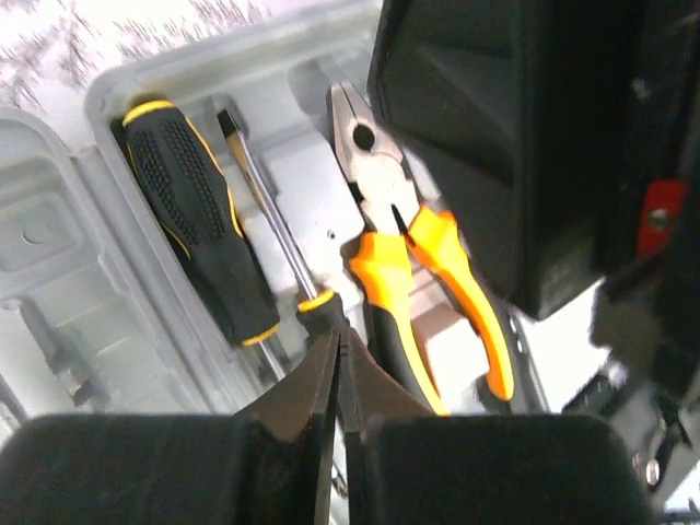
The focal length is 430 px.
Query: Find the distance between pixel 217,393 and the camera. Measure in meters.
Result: I'd estimate 0.15 meters.
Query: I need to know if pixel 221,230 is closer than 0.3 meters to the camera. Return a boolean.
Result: true
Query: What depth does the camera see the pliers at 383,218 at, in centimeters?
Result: It's about 17 centimeters away.
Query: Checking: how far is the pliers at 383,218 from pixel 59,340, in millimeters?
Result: Somewhere around 119 millimeters.
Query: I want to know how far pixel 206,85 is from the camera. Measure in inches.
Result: Somewhere near 6 inches.
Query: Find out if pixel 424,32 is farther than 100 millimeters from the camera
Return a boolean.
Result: false
